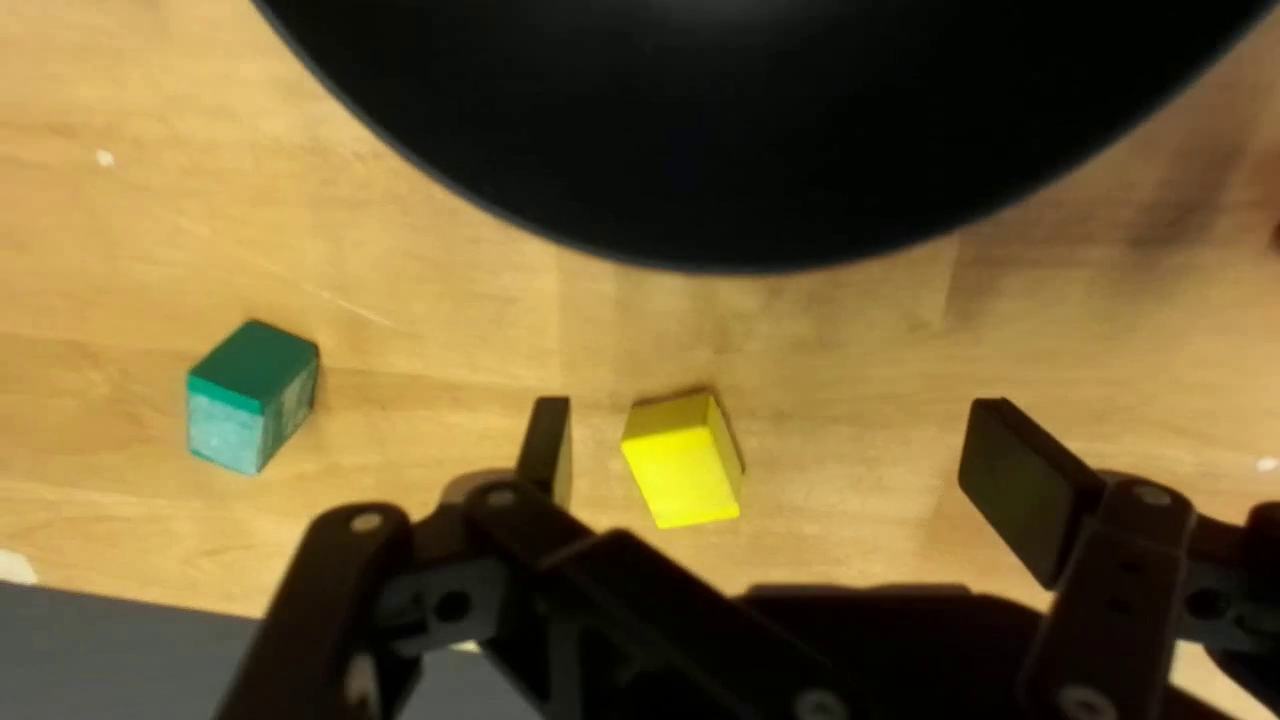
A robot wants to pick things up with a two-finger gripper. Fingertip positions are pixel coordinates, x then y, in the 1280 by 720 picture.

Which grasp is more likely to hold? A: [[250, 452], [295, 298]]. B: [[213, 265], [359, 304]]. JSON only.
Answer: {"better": "A", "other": "misses"}

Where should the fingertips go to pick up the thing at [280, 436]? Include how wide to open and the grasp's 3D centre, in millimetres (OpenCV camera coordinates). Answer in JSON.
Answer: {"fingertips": [[203, 272], [348, 460]], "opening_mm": 77, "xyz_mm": [-118, 3, 240]}

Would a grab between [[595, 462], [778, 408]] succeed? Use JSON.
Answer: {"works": true}

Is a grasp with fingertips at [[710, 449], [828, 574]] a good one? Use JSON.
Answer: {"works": false, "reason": "finger_hits_object"}

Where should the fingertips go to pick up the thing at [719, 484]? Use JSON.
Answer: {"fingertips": [[615, 460], [764, 431]]}

